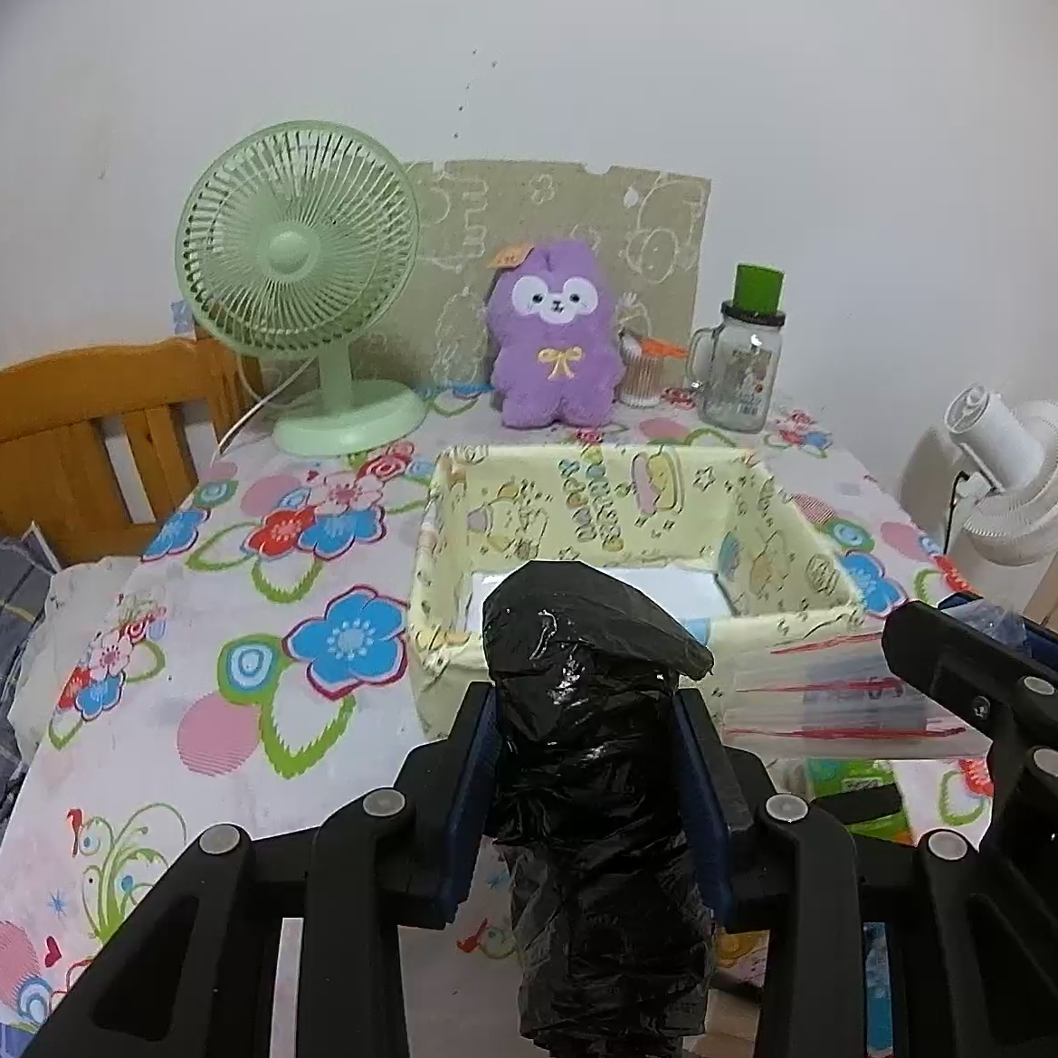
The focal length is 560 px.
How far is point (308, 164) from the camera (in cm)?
31.5
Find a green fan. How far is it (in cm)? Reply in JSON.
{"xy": [300, 231], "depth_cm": 34.0}
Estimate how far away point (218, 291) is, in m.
0.356
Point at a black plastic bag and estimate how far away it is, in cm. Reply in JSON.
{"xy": [586, 660], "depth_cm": 10.7}
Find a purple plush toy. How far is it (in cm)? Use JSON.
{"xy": [551, 309], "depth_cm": 53.7}
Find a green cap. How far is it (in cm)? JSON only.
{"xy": [757, 284], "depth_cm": 51.1}
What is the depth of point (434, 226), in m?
0.546
